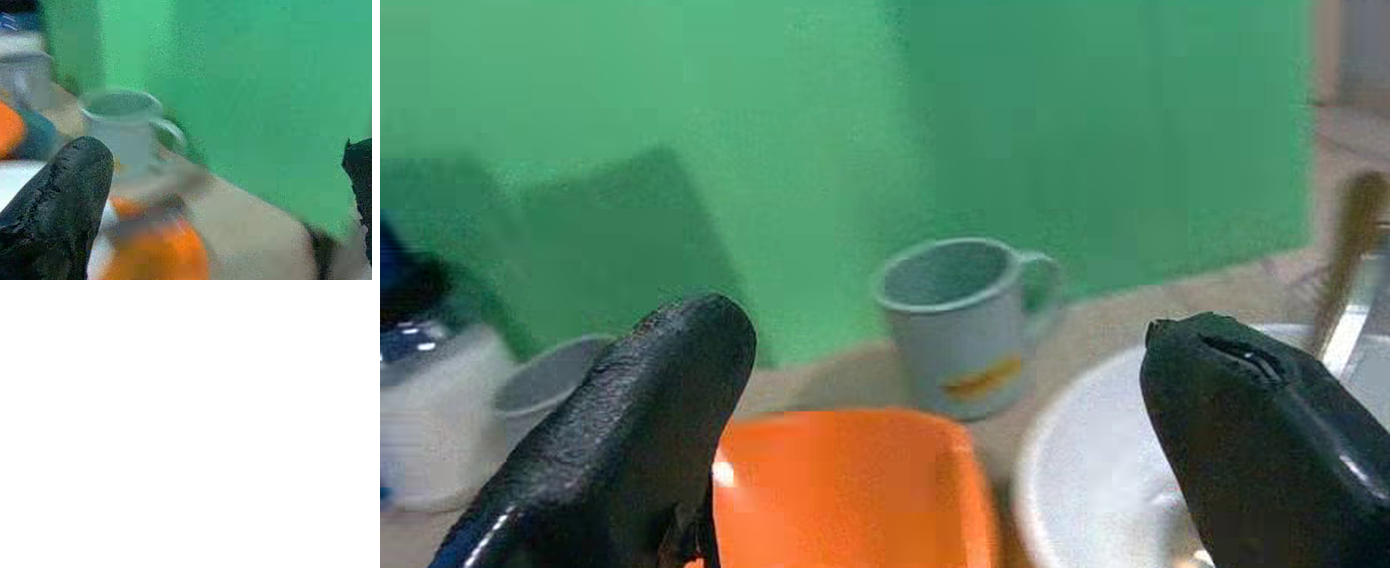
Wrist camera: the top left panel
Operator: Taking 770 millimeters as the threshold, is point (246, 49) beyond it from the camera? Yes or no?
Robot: No.
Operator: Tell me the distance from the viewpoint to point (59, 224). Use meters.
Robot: 0.069 meters.
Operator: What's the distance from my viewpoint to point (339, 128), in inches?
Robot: 11.5 inches.
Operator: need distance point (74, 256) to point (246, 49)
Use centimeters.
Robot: 29.4 centimeters.
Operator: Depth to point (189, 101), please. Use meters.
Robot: 0.415 meters.
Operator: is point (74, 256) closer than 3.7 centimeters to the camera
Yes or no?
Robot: No.
